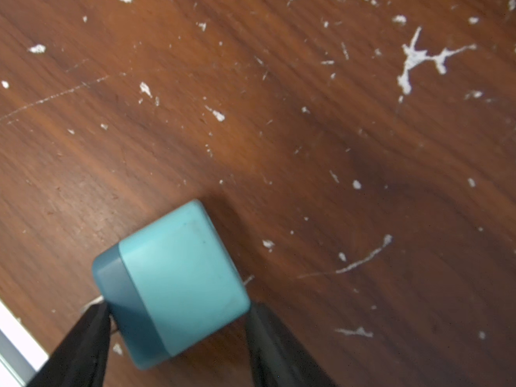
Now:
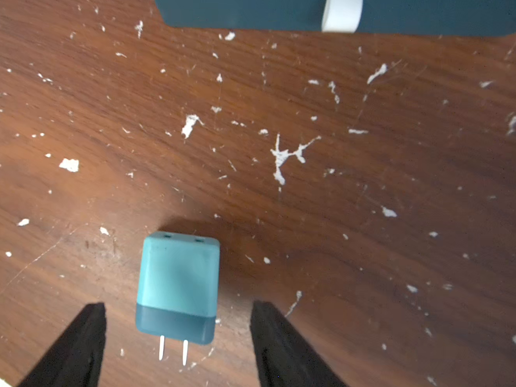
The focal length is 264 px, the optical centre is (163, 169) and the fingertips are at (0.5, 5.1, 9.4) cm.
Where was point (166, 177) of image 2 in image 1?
[250, 41]
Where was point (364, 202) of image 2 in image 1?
[509, 146]
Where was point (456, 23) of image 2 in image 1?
out of view
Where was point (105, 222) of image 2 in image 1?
[150, 77]
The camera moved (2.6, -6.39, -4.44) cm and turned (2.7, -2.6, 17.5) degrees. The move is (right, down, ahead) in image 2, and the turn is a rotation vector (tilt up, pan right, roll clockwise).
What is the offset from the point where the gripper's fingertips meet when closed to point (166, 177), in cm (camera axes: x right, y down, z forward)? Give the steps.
Match in image 1: (250, 41)
Lens distortion: small
With the camera's turn undone = (250, 41) rotated by (-2.7, 2.6, -17.5) degrees = (221, 33)
Parallax in y = 33 - 177 = -144 px
Pixels from centre = 33 - 169 = -136 px
Depth = (focal length × move down - pixels from centre × move ahead) / parallax = (264 × (-6.39) - (-136) × (-4.44)) / (-144) = (-1686.96 - 603.84) / (-144) = -2290.8 / (-144) = 15.9 cm
Right of the camera = (x - centre x) × depth / focal length = (166 - 163) × 15.9 / 264 = 0.2 cm
Down from the camera = (y - centre y) × depth / focal length = (177 - 169) × 15.9 / 264 = 0.5 cm
Offset = (right, down, depth) - fingertips = (0.2, 0.5, 15.9) - (0.5, 5.1, 9.4) = (-0.3, -4.6, 6.5) cm
Would the fingertips close on that exact spot? no
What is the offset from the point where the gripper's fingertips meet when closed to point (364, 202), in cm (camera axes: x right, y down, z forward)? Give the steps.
Match in image 1: (509, 146)
Lens distortion: small
With the camera's turn undone = (509, 146) rotated by (-2.7, 2.6, -17.5) degrees = (516, 48)
Parallax in y = 48 - 202 = -154 px
Pixels from centre = 48 - 169 = -121 px
Depth = (focal length × move down - pixels from centre × move ahead) / parallax = (264 × (-6.39) - (-121) × (-4.44)) / (-154) = (-1686.96 - 537.24) / (-154) = -2224.2 / (-154) = 14.4 cm
Right of the camera = (x - centre x) × depth / focal length = (364 - 163) × 14.4 / 264 = 11.0 cm
Down from the camera = (y - centre y) × depth / focal length = (202 - 169) × 14.4 / 264 = 1.8 cm
Offset = (right, down, depth) - fingertips = (11.0, 1.8, 14.4) - (0.5, 5.1, 9.4) = (10.5, -3.3, 5.0) cm
Would the fingertips close on that exact spot? no
